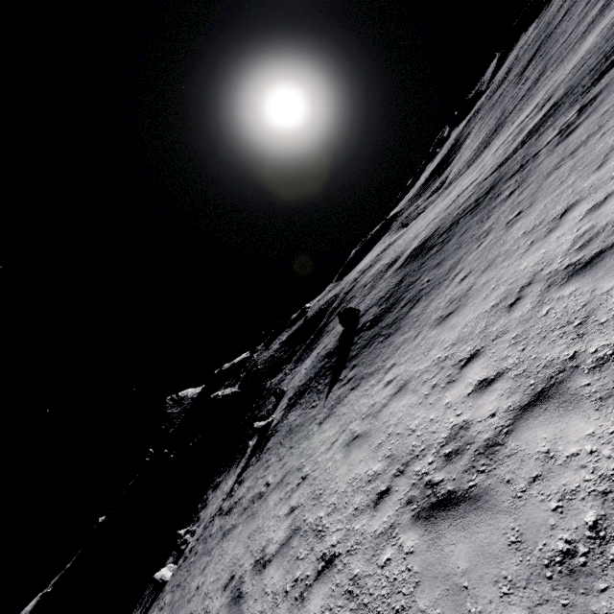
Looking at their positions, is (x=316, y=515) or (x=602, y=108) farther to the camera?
(x=602, y=108)

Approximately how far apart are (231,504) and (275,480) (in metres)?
5.63

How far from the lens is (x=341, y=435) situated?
869 centimetres

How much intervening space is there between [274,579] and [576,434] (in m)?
5.77

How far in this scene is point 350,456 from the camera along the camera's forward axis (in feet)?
22.8

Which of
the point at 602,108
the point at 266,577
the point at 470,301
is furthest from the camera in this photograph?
the point at 602,108

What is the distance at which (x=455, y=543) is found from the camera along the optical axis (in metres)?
3.01

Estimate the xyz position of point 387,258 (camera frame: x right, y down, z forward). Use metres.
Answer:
(7.16, -4.33, 27.42)

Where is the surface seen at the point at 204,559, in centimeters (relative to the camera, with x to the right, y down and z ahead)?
(-382, 944, 1147)

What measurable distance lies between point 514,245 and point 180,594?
1578cm

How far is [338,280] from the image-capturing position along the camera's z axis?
199ft

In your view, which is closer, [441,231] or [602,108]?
[602,108]

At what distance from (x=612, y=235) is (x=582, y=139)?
6918 mm

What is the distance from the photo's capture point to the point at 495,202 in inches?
494

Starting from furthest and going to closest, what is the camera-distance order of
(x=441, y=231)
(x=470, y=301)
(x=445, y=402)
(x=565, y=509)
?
(x=441, y=231) → (x=470, y=301) → (x=445, y=402) → (x=565, y=509)

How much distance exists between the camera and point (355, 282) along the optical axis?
1305 inches

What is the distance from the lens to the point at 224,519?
1359 centimetres

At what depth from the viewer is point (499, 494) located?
2.99m

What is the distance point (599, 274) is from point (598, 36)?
24.0 meters

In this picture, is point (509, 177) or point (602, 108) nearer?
point (602, 108)

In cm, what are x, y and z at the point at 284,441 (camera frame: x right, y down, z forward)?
(-107, 638, 1452)

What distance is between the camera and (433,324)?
29.7 ft

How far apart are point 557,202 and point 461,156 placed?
39320 millimetres
